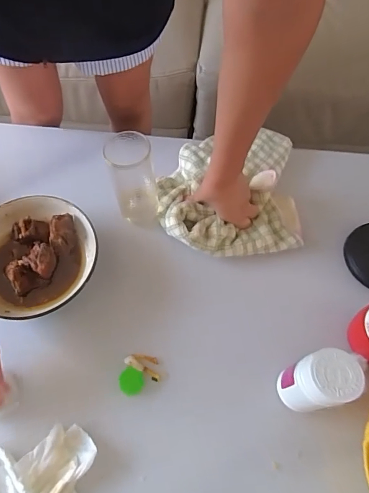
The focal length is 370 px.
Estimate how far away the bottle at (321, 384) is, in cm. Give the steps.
Opposite edges: (276, 385), (366, 367)
Actual size ≈ 10.2 cm
Size in the image = √((366 − 276)² + (385 − 367)²) = 92 px
Depth = focal length × actual size ÷ size in the image = 370 × 10.2 ÷ 92 = 41.0 cm
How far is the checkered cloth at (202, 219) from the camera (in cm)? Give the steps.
Opposite edges: (157, 207), (296, 207)
Actual size ≈ 21.8 cm
Size in the image = 296 − 157 = 139 px
Depth = focal length × actual size ÷ size in the image = 370 × 21.8 ÷ 139 = 58.0 cm
